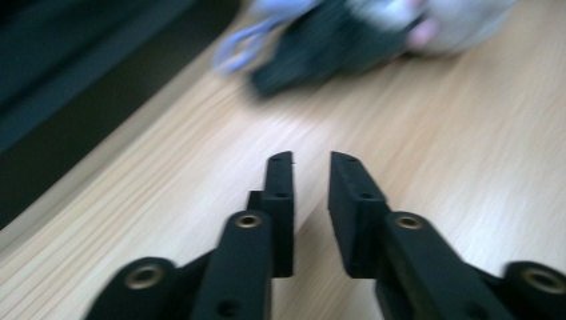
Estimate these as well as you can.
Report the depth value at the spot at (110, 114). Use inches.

Approx. 5.7 inches

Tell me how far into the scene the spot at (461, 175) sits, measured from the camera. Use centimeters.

Approx. 12.7 centimeters

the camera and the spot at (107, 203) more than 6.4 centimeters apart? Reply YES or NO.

YES

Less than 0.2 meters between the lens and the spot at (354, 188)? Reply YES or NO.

YES

